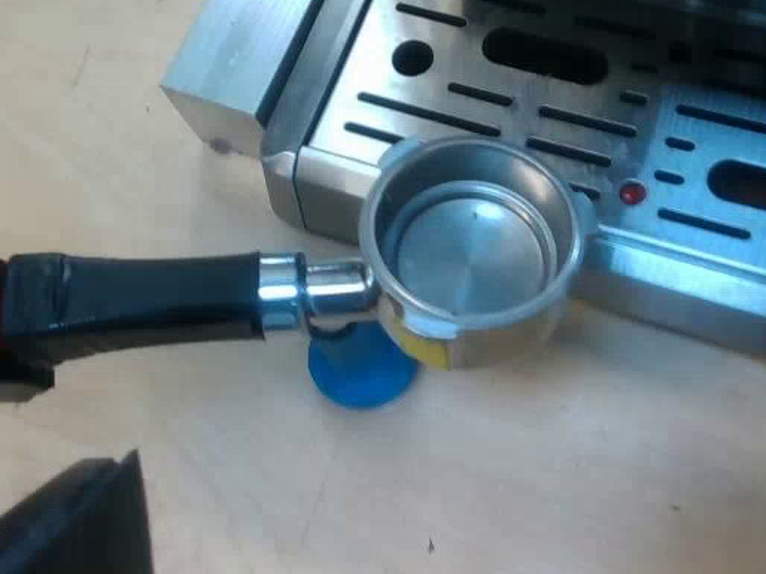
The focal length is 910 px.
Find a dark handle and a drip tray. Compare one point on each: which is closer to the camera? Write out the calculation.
Dark handle: pixel (69, 306), depth ≈ 25.5 cm
Drip tray: pixel (741, 155), depth ≈ 36.4 cm
Compare the depths: 25.5 < 36.4
Closer to the camera: dark handle
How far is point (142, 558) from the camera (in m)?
0.101
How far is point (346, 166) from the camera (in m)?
0.386
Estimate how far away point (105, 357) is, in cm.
43.1
